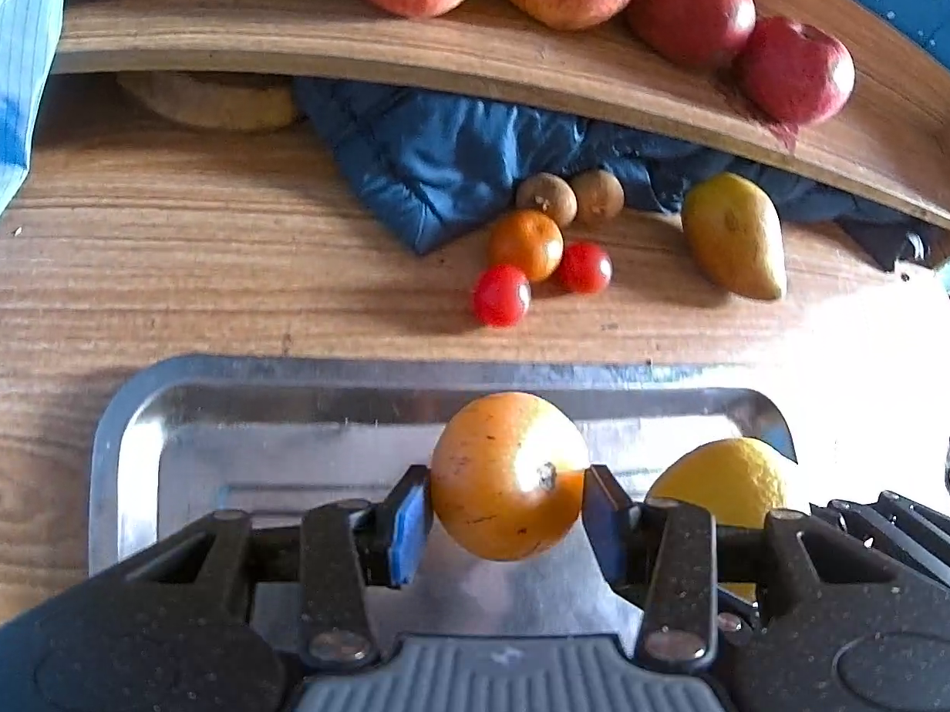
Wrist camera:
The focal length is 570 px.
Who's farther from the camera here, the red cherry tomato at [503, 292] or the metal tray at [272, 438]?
the red cherry tomato
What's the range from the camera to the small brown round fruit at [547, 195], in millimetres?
253mm
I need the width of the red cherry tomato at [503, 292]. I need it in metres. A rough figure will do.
0.02m
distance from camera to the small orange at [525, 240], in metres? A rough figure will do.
0.24m
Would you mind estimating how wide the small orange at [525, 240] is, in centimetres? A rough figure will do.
3cm
